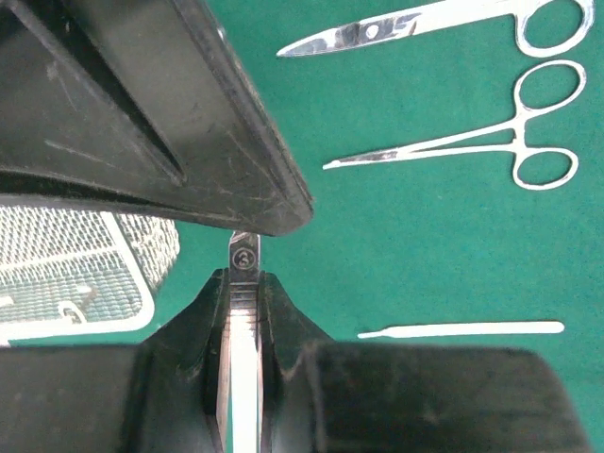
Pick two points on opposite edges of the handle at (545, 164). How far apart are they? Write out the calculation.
Actual span: about 2.2 cm
Opposite edges: (545, 147), (545, 189)
Span in the image = 189 - 147 = 42 px
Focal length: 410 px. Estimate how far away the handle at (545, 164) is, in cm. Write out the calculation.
Depth = focal length * actual span / span in the image = 410 * 2.2 / 42 = 21.5 cm
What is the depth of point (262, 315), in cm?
10.0
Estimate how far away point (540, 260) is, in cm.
23.5
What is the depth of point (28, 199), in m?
0.085
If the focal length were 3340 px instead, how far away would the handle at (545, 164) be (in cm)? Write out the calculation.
Depth = focal length * actual span / span in the image = 3340 * 2.2 / 42 = 175.0 cm
